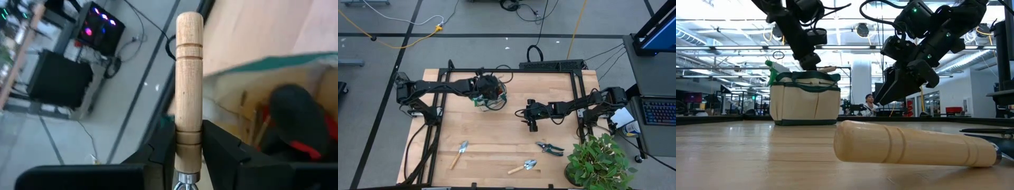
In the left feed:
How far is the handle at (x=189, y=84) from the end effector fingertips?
2.9 cm

